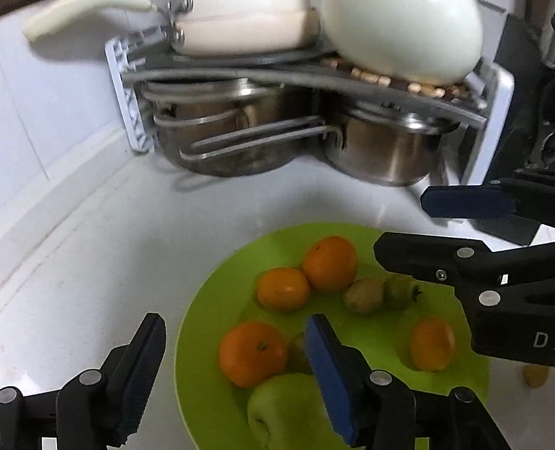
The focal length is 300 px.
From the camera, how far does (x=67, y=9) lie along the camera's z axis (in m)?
0.175

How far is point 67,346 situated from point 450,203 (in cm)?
28.7

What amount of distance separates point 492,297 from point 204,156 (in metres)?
0.224

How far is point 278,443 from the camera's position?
0.387 ft

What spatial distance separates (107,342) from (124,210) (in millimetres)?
159

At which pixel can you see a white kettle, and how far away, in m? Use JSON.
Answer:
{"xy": [401, 22], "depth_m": 0.175}

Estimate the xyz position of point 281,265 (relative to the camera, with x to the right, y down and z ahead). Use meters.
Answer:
(0.003, 0.031, 0.234)

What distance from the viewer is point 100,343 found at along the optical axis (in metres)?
0.189

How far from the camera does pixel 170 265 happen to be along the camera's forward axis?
248 millimetres

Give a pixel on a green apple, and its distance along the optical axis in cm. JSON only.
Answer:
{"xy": [286, 415], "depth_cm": 12.2}

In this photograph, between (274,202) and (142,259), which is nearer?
(142,259)

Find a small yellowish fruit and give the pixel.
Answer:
[537,376]

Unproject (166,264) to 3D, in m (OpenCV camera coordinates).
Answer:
(-0.096, 0.034, 0.248)

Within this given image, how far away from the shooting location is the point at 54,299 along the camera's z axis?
0.698 feet

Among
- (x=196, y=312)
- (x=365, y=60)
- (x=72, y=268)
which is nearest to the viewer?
(x=196, y=312)

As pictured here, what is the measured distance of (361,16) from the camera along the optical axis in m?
0.186

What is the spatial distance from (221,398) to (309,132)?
0.243 metres

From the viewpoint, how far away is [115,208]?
0.994 feet

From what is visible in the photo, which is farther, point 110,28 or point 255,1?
point 110,28

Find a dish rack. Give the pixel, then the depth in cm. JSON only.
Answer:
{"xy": [480, 130], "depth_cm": 20.5}

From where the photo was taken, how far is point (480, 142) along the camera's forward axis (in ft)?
0.682
